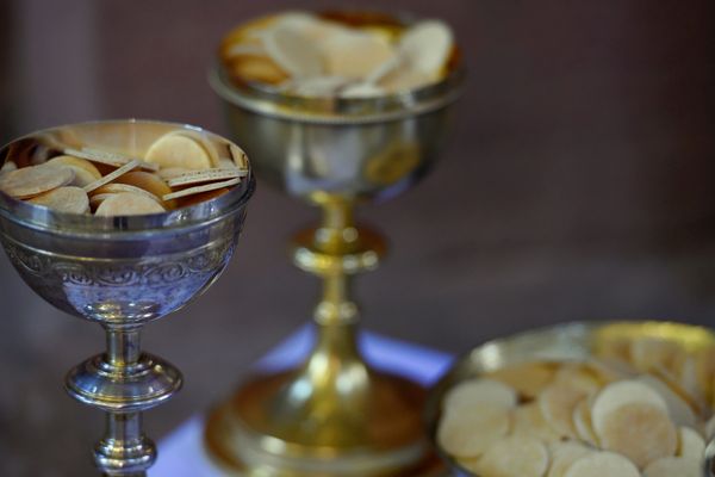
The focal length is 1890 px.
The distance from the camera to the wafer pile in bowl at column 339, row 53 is 846 millimeters.
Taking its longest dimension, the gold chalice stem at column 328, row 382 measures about 128 millimeters.
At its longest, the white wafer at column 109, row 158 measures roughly 34 millimeters.
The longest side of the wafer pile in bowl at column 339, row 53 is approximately 105 millimeters.
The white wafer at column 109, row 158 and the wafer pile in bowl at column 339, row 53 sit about 203 millimeters from each other.
